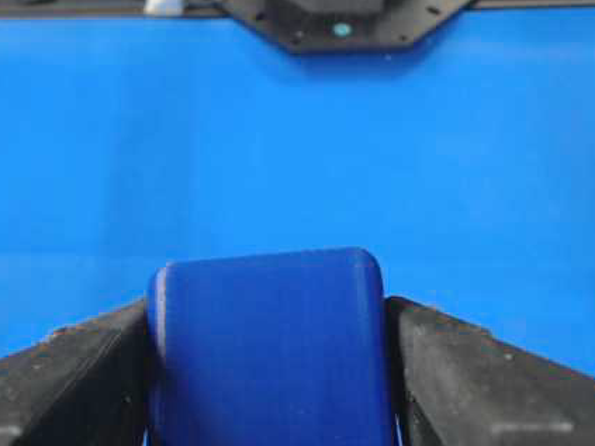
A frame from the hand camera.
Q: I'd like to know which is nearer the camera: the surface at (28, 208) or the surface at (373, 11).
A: The surface at (28, 208)
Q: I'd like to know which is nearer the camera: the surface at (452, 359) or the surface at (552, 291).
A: The surface at (452, 359)
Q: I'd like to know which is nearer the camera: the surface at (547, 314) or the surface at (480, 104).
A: The surface at (547, 314)
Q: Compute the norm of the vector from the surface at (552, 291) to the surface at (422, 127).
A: ~151 millimeters
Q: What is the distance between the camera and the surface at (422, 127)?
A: ~636 millimeters
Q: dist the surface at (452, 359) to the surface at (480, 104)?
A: ~553 millimeters
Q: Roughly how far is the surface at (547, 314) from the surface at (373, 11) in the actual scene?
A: ~267 millimeters
